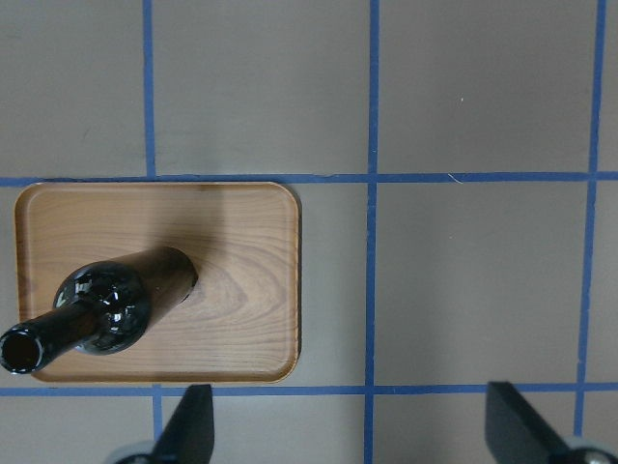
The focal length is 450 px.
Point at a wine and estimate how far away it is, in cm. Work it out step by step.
Pixel: (101, 306)
Opposite edges: (85, 266), (107, 354)
Size in pixels = √((107 − 85)² + (354 − 266)²) = 91 px
True size ≈ 7.0 cm
Depth = focal length × true size ÷ size in pixels = 450 × 7.0 ÷ 91 = 34.6 cm
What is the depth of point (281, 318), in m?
0.504
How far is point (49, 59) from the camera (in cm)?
48.3
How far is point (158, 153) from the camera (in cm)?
49.1
